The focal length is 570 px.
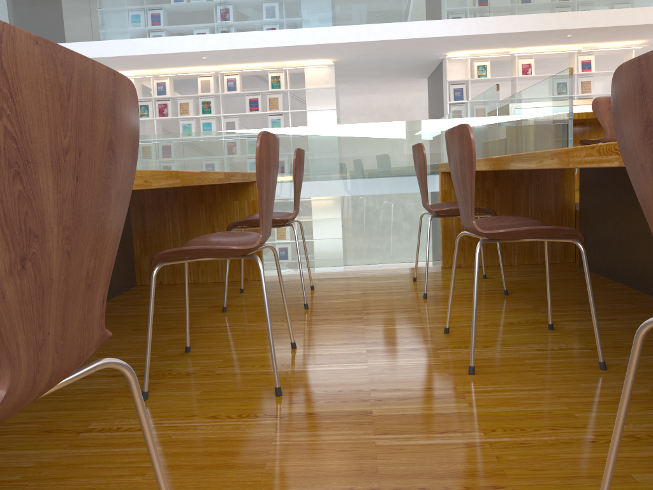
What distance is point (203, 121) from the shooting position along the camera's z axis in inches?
356

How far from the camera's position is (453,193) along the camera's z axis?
324 centimetres

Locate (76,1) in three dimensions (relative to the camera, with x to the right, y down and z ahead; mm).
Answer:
(-3450, -3362, 7815)

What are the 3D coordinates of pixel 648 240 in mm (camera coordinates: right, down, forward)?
(1354, -20, 2375)

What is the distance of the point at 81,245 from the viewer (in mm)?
552

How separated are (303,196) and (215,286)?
72cm

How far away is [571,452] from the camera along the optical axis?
3.69ft

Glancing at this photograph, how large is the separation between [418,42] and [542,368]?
704cm

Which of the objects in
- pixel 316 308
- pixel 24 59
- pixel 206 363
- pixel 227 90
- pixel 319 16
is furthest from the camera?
pixel 227 90

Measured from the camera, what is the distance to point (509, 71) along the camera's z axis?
10.6m

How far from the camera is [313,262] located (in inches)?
131

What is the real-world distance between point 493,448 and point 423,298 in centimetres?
139

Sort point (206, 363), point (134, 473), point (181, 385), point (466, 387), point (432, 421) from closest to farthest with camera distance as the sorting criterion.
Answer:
point (134, 473), point (432, 421), point (466, 387), point (181, 385), point (206, 363)

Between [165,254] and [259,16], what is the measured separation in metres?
7.01

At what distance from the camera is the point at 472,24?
24.7ft

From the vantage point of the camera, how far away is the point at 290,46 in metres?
7.70

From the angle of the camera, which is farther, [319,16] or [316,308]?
[319,16]

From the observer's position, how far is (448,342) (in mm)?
1871

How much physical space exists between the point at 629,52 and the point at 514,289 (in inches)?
311

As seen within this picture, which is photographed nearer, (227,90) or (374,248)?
(374,248)

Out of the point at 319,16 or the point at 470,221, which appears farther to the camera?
the point at 319,16

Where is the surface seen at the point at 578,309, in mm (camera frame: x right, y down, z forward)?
(991, 252, 2221)

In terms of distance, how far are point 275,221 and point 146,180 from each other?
1.05m
